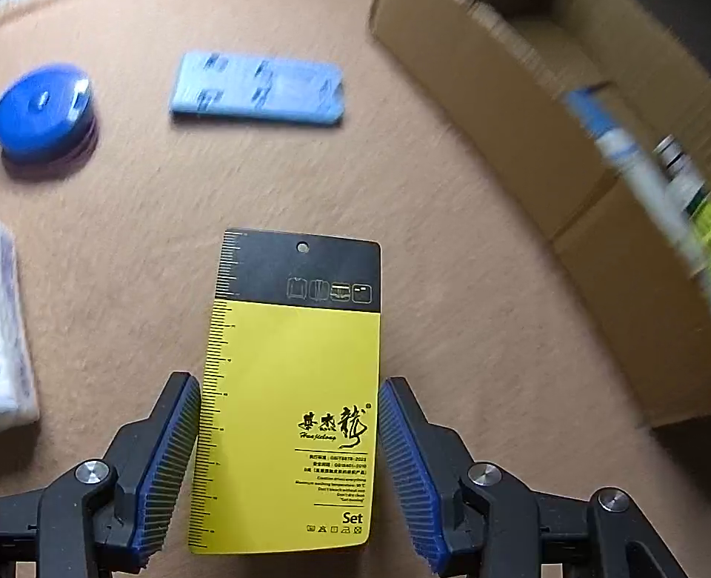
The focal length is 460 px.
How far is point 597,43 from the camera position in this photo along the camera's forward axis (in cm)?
25.4

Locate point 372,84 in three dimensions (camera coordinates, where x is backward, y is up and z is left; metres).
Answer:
(-0.211, 0.101, -0.011)

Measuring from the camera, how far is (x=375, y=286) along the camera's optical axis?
136mm

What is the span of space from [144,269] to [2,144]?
9.2cm

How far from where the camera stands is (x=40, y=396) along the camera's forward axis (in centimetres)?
12.8

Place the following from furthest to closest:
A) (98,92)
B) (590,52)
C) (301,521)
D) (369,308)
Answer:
1. (590,52)
2. (98,92)
3. (369,308)
4. (301,521)

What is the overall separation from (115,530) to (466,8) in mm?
201

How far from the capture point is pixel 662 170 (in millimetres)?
238

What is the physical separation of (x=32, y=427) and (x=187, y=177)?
115 millimetres

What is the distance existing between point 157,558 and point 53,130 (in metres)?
0.17

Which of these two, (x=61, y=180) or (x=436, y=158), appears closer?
(x=61, y=180)

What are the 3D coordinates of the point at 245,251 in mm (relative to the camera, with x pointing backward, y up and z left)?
(-132, 11, 33)

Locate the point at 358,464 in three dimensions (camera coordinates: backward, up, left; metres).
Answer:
(-0.117, -0.047, -0.002)

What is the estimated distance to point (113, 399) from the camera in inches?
5.32

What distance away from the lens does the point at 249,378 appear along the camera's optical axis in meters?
0.12

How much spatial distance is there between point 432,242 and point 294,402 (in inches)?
3.72

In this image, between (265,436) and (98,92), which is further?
(98,92)

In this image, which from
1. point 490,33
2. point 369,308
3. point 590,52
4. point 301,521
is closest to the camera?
point 301,521

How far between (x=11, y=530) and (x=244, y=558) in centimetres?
8.8

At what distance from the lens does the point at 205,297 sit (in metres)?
0.15

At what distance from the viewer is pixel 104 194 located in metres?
0.16

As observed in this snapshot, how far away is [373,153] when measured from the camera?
195 mm

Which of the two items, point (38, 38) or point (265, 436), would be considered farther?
point (38, 38)
